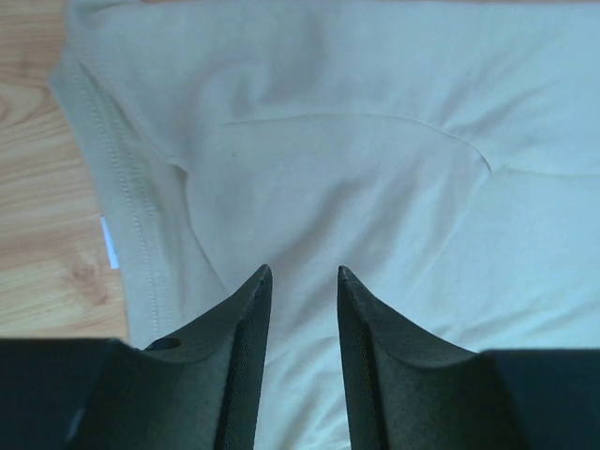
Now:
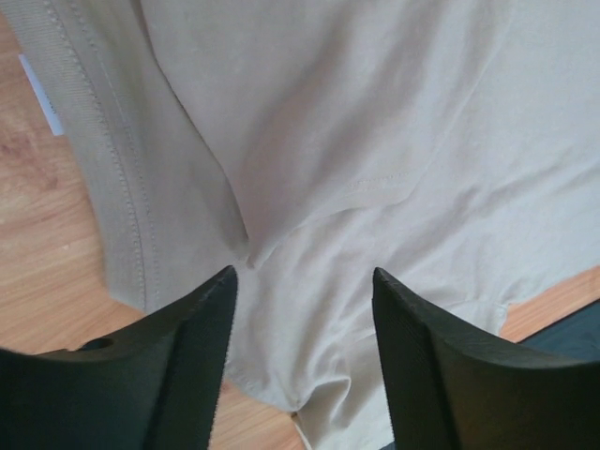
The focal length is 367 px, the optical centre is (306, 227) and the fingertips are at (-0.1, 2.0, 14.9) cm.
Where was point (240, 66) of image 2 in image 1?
[252, 229]
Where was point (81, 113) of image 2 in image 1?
[133, 256]
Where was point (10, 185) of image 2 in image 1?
[73, 299]
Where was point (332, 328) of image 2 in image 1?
[308, 437]
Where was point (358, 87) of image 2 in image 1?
[341, 251]
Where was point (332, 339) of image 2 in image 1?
[308, 447]
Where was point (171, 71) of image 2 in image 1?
[200, 233]
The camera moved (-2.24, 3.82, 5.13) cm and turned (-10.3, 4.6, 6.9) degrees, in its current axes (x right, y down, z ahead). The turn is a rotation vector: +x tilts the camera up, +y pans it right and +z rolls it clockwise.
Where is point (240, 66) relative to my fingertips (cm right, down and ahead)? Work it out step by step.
Match in image 1: (252, 229)
Lens distortion: small
Corrected for the turn = (252, 229) rotated by (10.3, -4.6, -6.9) degrees = (217, 171)
Parallax in y = 171 - 66 = 105 px
Pixels from centre = 171 - 227 = -56 px
Depth = (focal length * move down - pixels from centre * move ahead) / parallax = (367 * 3.82 - (-56) * 5.13) / 105 = (1401.94 - (-287.28)) / 105 = 1689.22 / 105 = 16.1 cm
Right of the camera = (x - centre x) * depth / focal length = (240 - 306) * 16.1 / 367 = -2.9 cm
Down from the camera = (y - centre y) * depth / focal length = (66 - 227) * 16.1 / 367 = -7.1 cm
Offset = (right, down, depth) - fingertips = (-2.9, -7.1, 16.1) - (-0.1, 2.0, 14.9) = (-2.8, -9.1, 1.2) cm
Between the fingers? no
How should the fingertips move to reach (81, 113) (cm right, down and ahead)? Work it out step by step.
Match in image 1: (133, 256)
Lens distortion: small
Corrected for the turn = (133, 256) rotated by (10.3, -4.6, -6.9) degrees = (97, 213)
Parallax in y = 213 - 113 = 100 px
Pixels from centre = 213 - 227 = -14 px
Depth = (focal length * move down - pixels from centre * move ahead) / parallax = (367 * 3.82 - (-14) * 5.13) / 100 = (1401.94 - (-71.82)) / 100 = 1473.76 / 100 = 14.7 cm
Right of the camera = (x - centre x) * depth / focal length = (81 - 306) * 14.7 / 367 = -9.0 cm
Down from the camera = (y - centre y) * depth / focal length = (113 - 227) * 14.7 / 367 = -4.6 cm
Offset = (right, down, depth) - fingertips = (-9.0, -4.6, 14.7) - (-0.1, 2.0, 14.9) = (-8.9, -6.6, -0.2) cm
Between the fingers? no
